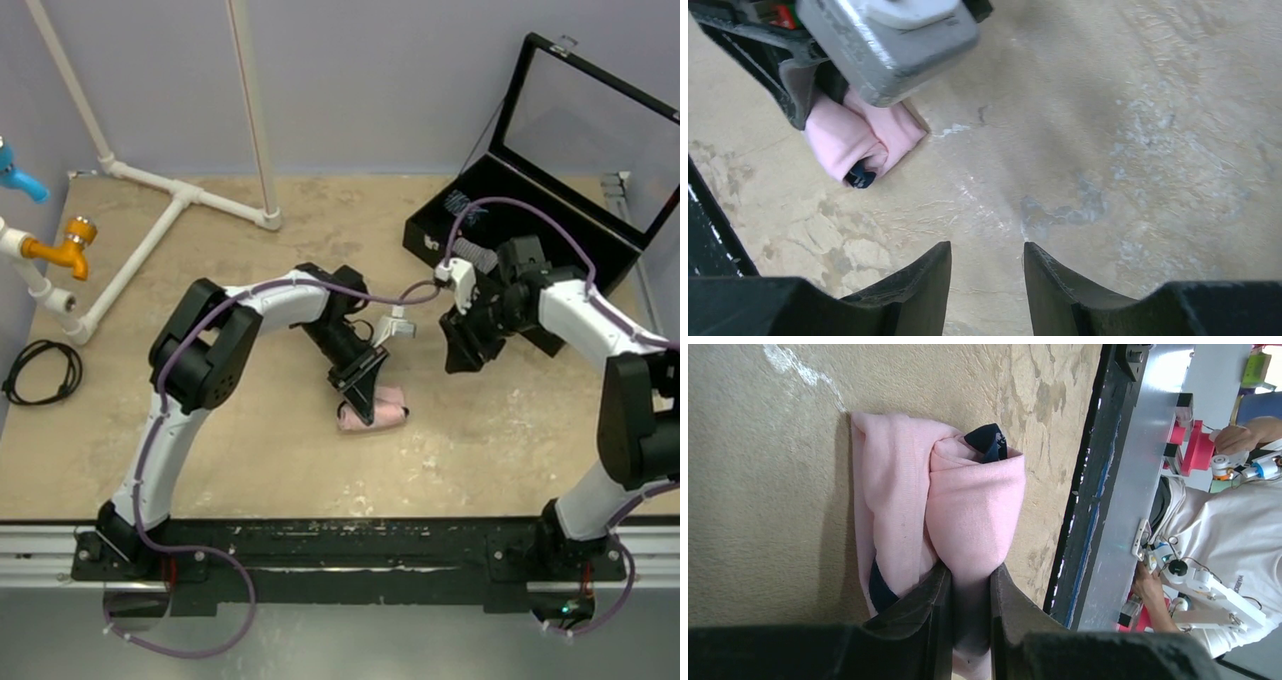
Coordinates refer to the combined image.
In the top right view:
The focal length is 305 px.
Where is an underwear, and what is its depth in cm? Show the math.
Position in the image: (859, 140)
Edge pixels: (831, 99), (891, 168)
Apparent size = √((891 − 831)² + (168 − 99)²) = 91 px
Real size ≈ 6.2 cm
Distance = focal length × real size ÷ apparent size = 305 × 6.2 ÷ 91 = 20.8 cm
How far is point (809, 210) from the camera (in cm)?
25.2
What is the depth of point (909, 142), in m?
0.210
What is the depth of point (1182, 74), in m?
0.170
